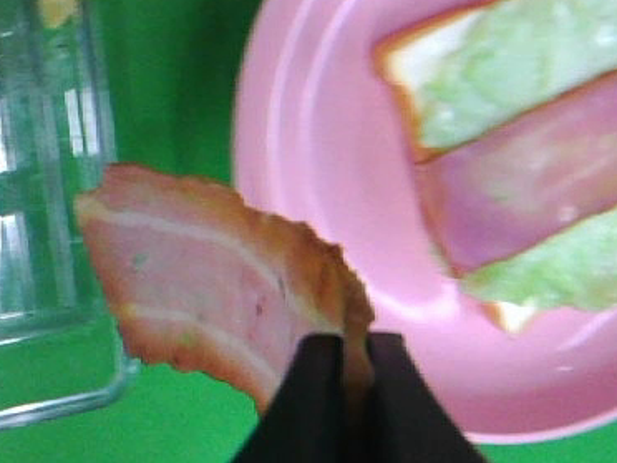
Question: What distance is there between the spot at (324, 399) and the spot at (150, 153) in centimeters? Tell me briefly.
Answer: Somewhere around 17.3 cm.

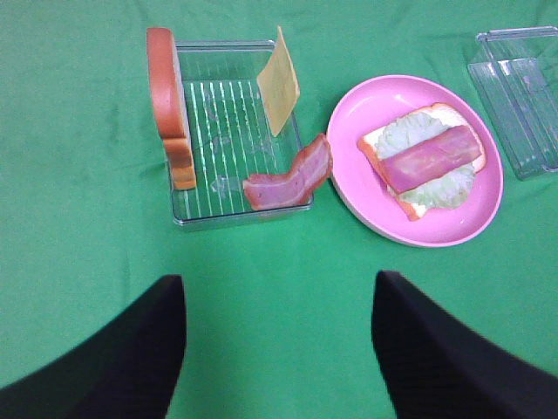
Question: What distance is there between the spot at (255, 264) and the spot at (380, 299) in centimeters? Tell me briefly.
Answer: Somewhere around 31.9 cm.

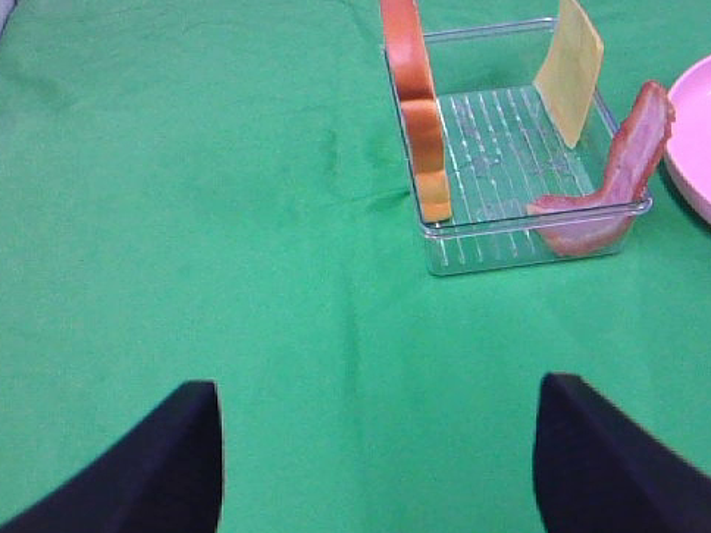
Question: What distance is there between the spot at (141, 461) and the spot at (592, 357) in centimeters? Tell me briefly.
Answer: Somewhere around 34.9 cm.

